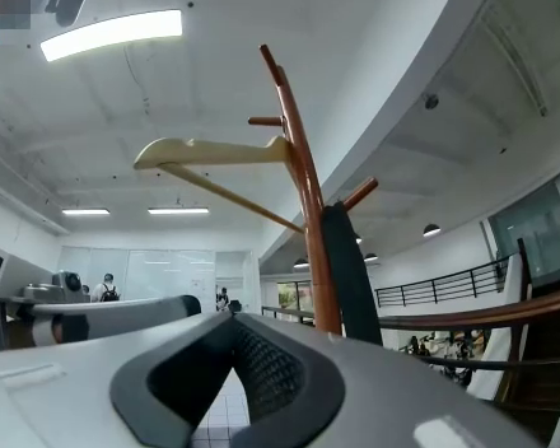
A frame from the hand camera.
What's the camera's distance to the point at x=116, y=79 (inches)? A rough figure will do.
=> 61
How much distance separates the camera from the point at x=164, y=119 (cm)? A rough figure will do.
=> 239
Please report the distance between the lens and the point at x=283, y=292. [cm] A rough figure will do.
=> 698
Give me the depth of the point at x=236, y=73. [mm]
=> 2035
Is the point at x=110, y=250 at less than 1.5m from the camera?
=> No.
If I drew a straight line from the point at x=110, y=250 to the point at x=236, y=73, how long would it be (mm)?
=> 4876
